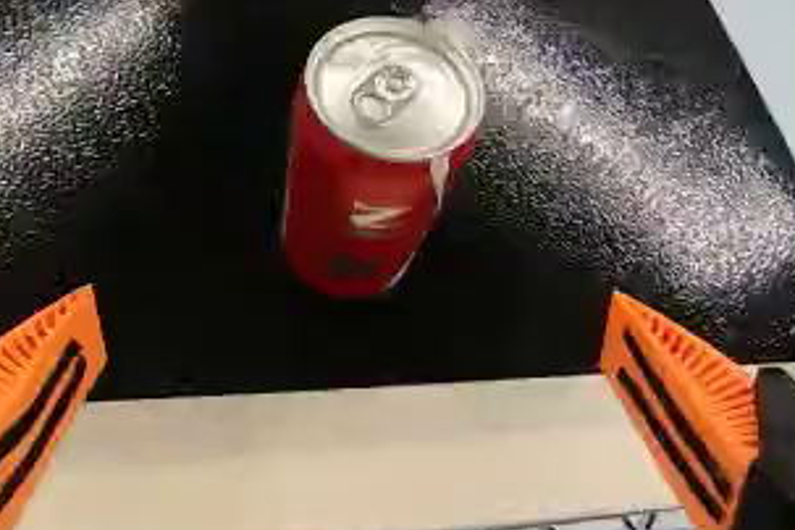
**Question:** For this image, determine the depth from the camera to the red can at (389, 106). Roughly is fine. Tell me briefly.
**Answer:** I'd say 19 centimeters.

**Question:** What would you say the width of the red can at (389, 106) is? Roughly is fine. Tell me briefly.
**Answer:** I'd say 5 centimeters.

